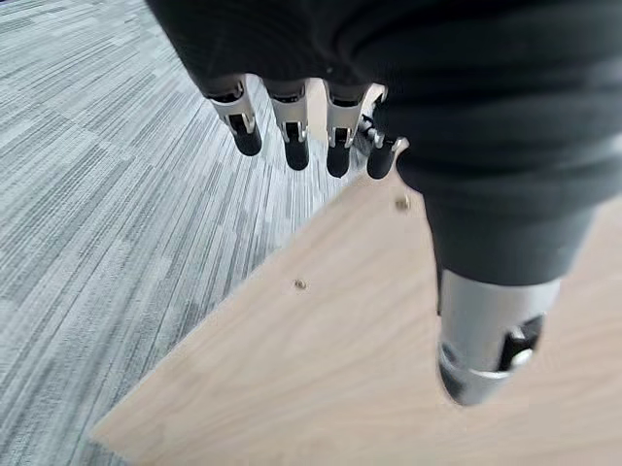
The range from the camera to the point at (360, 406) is 24.8 cm.
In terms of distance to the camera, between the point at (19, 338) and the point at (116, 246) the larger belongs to the point at (116, 246).
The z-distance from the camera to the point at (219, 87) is 11.9 cm.
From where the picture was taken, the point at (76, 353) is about 60.7 cm away.
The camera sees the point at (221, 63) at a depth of 8.6 cm.
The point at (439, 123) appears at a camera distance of 5.2 cm.
